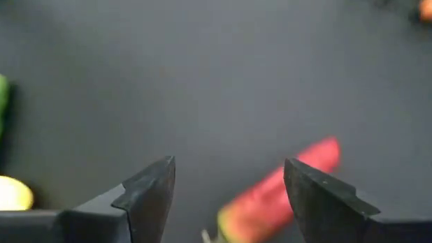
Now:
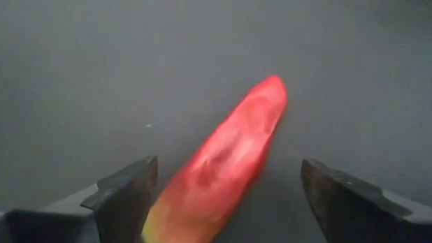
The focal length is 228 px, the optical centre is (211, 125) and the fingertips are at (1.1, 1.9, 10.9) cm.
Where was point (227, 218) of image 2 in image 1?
[275, 229]
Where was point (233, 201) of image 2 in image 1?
[280, 217]
